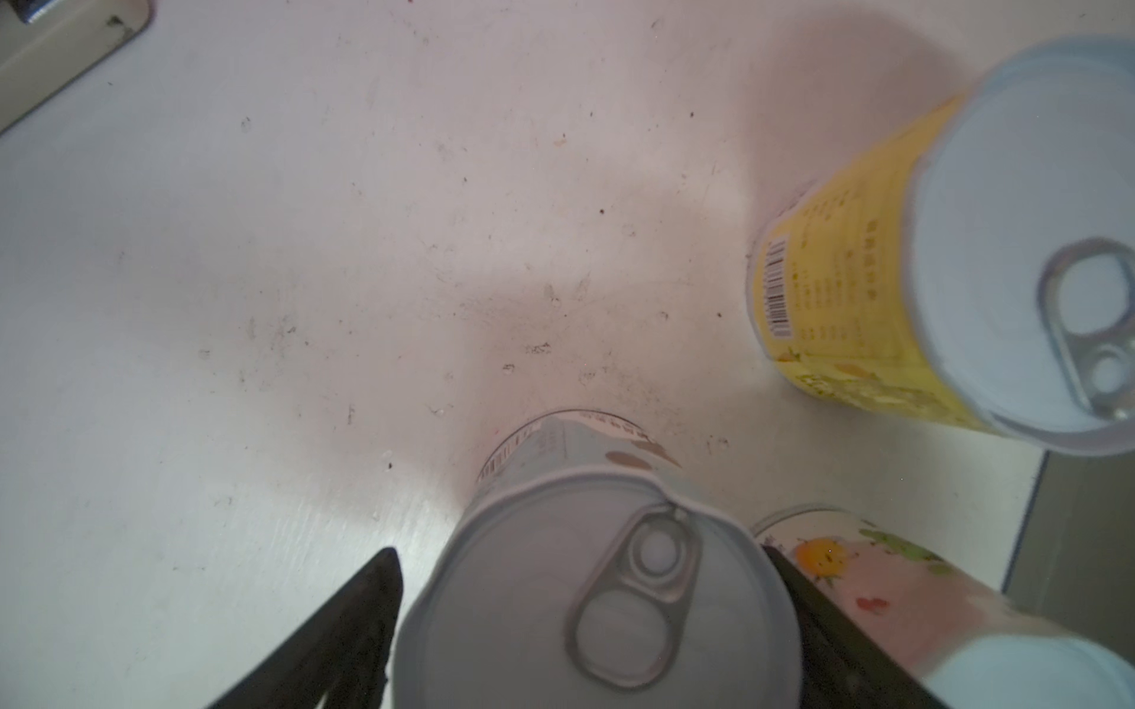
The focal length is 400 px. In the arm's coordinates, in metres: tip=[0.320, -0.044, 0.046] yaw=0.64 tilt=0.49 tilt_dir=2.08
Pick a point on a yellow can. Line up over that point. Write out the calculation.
Yellow can: at (904, 272)
Going straight down, the gripper lands at: (568, 577)
Gap right in the image ≈ 0.064 m
Gap up in the image ≈ 0.064 m
Image right, in the arm's axes = (cos(yaw), sin(yaw)) = (cos(0.64), sin(0.64)) = (0.802, 0.597)
Image up, in the arm's axes = (-sin(yaw), cos(yaw)) = (-0.597, 0.802)
Move = gap right · image right + gap up · image up = 0.064 · (0.802, 0.597) + 0.064 · (-0.597, 0.802) = (0.013, 0.090) m
Goal = tip + move = (0.320, -0.044) + (0.013, 0.090) = (0.333, 0.046) m
Distance to move = √(0.013² + 0.090²) = 0.091 m
Lined up to begin with (within 0.02 m)? 0.091 ≥ 0.02, so no
